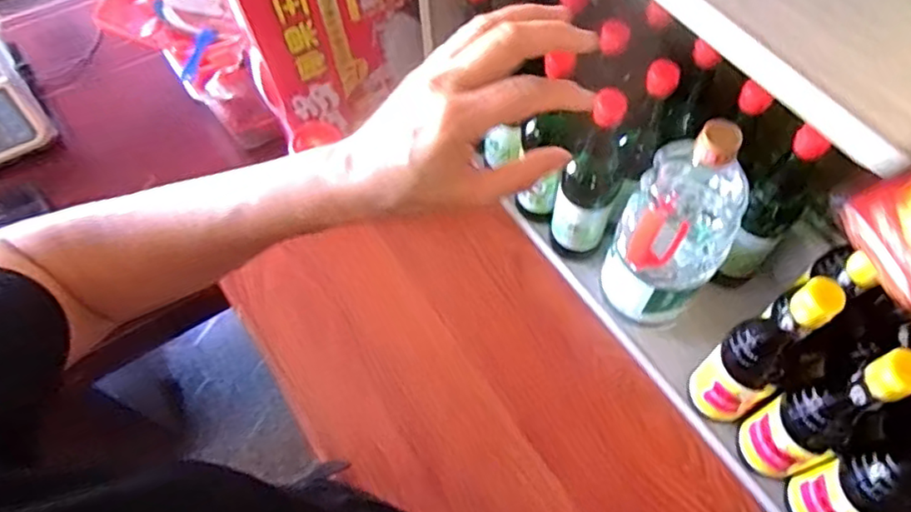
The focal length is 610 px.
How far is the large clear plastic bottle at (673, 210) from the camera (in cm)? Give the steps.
Endpoints: (731, 121), (630, 321)
Real size ≈ 22.2 cm
Size in pixels = √((731 − 630)² + (321 − 121)²) = 224 px
Depth = focal length × real size ÷ size in pixels = 610 × 22.2 ÷ 224 = 60.5 cm
